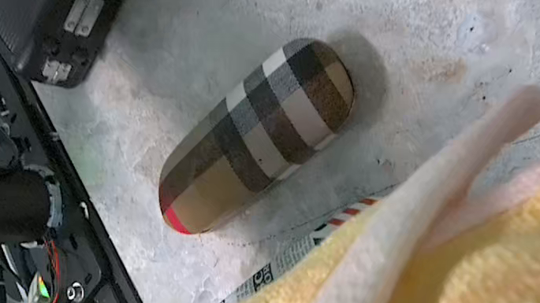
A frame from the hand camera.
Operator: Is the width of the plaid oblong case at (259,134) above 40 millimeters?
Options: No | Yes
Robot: Yes
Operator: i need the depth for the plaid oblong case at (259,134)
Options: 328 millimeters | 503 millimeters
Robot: 328 millimeters
